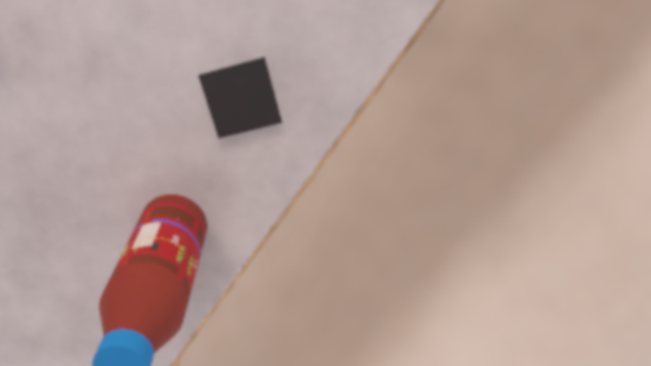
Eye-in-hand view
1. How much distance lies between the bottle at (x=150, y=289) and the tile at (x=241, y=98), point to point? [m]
around 0.142 m
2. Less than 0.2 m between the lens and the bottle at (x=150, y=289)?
no
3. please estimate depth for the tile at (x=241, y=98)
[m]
around 0.379 m
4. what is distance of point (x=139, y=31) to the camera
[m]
around 0.360 m
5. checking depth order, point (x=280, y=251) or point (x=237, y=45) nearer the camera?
point (x=237, y=45)
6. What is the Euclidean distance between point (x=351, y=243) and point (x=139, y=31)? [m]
around 0.616 m
